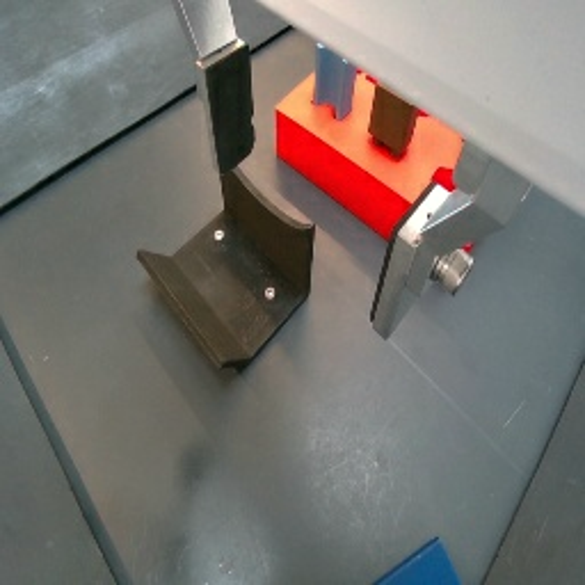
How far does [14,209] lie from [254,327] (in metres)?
0.297

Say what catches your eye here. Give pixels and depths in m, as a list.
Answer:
- red board (346, 165): 0.364 m
- dark fixture (229, 286): 0.340 m

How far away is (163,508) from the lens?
0.860 feet

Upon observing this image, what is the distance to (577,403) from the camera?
11.23 inches

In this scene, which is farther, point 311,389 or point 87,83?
point 87,83

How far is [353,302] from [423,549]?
0.537 ft

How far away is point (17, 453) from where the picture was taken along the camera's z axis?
0.255 m

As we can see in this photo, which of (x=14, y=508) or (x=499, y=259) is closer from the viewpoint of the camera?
(x=14, y=508)

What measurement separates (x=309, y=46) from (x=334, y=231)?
286 mm

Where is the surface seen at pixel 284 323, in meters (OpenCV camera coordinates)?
(-0.001, 0.021, 0.329)

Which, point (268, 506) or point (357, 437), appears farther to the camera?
point (357, 437)

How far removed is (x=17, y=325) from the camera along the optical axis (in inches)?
12.95

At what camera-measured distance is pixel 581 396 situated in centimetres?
28.8

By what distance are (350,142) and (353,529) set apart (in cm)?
26.9

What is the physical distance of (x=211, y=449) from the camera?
282 mm

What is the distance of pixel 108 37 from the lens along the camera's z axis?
1.423 feet

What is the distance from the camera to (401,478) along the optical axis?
0.273 meters

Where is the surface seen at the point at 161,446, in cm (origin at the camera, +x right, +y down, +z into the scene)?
(-9.9, 9.2, 28.2)
